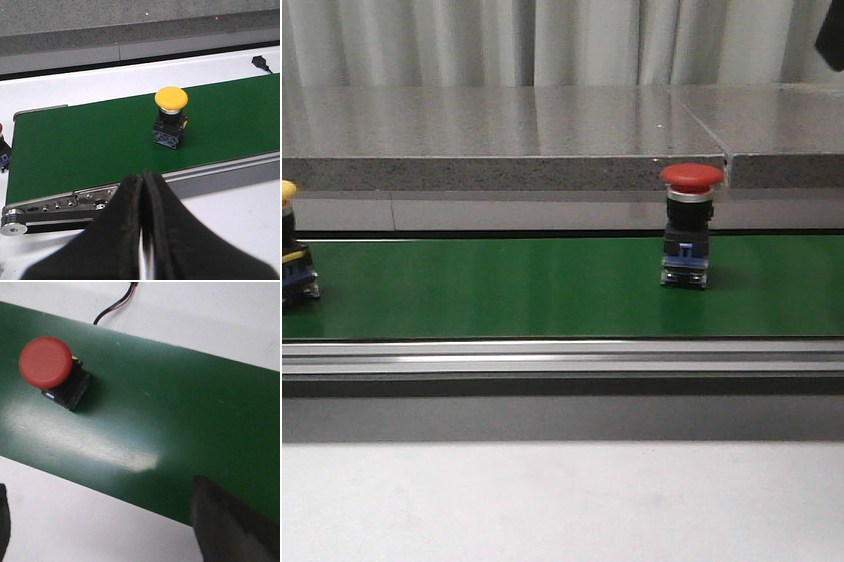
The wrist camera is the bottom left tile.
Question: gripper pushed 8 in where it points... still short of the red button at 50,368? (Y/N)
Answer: N

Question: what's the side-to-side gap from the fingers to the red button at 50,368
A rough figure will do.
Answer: 0.03 m left

